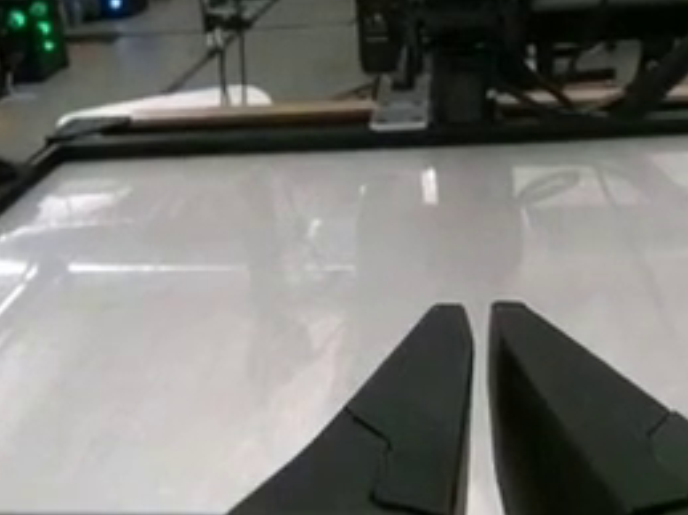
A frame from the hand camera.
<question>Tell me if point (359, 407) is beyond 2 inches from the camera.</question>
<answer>yes</answer>
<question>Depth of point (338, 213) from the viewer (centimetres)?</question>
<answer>roughly 61.8 centimetres</answer>
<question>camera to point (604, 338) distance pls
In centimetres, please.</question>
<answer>roughly 43.4 centimetres</answer>
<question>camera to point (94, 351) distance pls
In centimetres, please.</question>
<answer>roughly 47.4 centimetres</answer>
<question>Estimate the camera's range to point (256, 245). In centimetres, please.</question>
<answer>roughly 57.8 centimetres</answer>
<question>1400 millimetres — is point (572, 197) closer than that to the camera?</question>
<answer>yes</answer>
